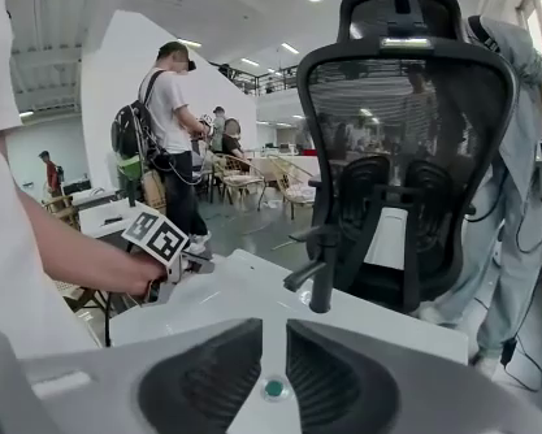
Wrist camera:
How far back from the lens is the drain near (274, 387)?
23.4 cm
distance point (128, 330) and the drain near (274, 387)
30.5 cm
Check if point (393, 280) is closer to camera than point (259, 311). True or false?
False
